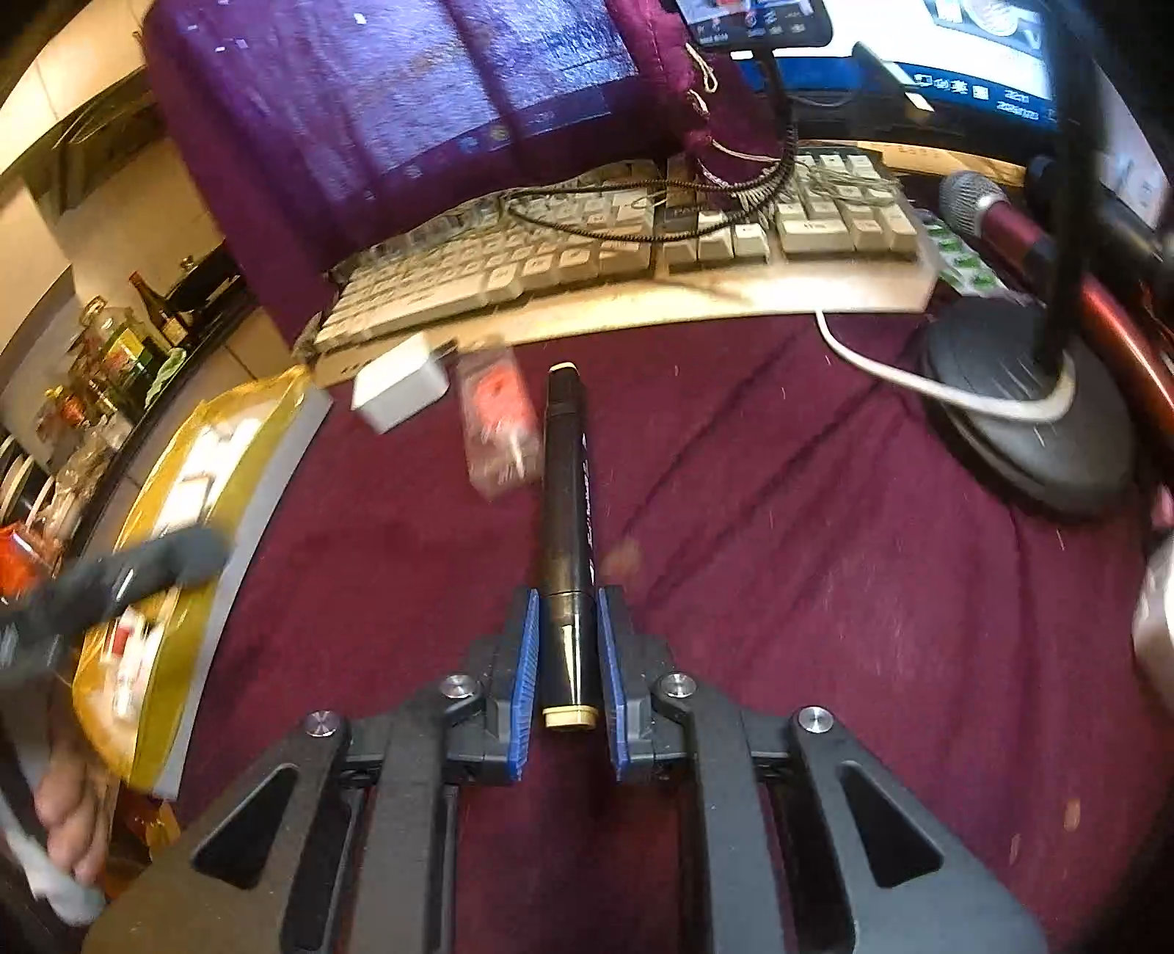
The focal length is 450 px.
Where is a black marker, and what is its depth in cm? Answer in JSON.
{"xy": [569, 657], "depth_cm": 10.6}
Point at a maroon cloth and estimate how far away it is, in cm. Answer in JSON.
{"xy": [789, 525], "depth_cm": 12.1}
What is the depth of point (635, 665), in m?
0.084
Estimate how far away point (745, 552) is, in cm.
12.2
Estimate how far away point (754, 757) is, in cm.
6.3
